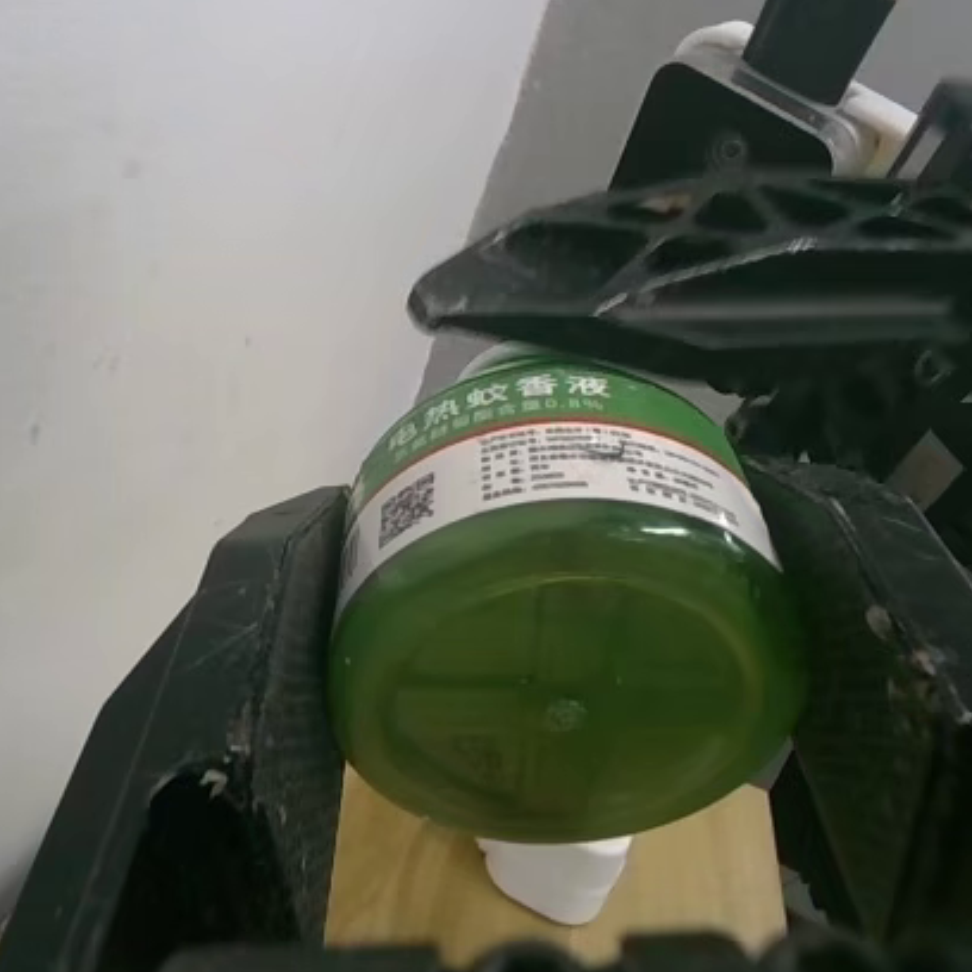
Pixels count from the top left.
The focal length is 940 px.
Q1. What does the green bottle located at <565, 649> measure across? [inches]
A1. The green bottle located at <565, 649>: about 1.5 inches.

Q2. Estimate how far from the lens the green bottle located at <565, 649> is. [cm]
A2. 7.5 centimetres from the camera.

